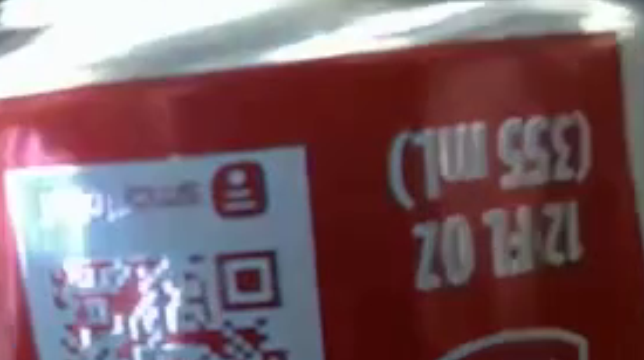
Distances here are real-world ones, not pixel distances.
The point at (240, 209) lies at a distance from the point at (15, 12) of about 26mm.
The camera sees the point at (15, 12) at a depth of 59mm.
The Euclidean distance from the point at (97, 134) to the point at (408, 169) measures 20mm.
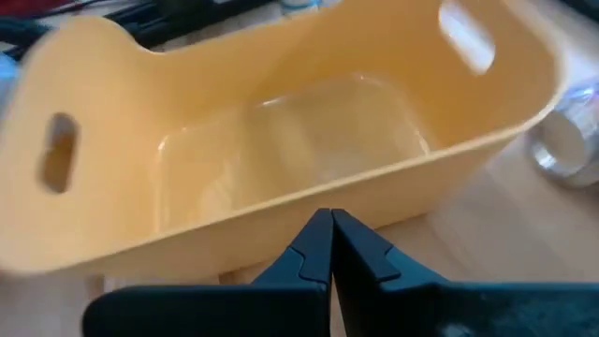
The point at (181, 32) lies at a distance from the point at (489, 267) of about 411mm.
The camera sees the point at (392, 44) at a depth of 258mm.
The Euclidean distance from the point at (392, 44) to the point at (162, 163) measures 235mm.
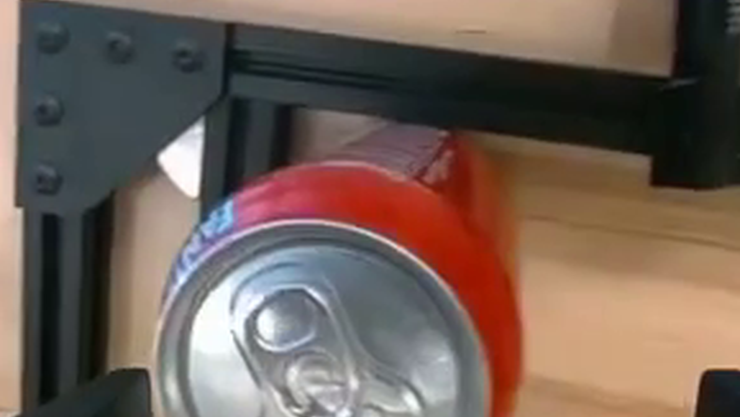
The point at (288, 85) lies at a distance from the point at (244, 361) of about 109mm.
The camera sees the point at (267, 269) at a depth of 130mm.
The Euclidean distance from the point at (352, 111) to the point at (267, 269) measures 101mm.
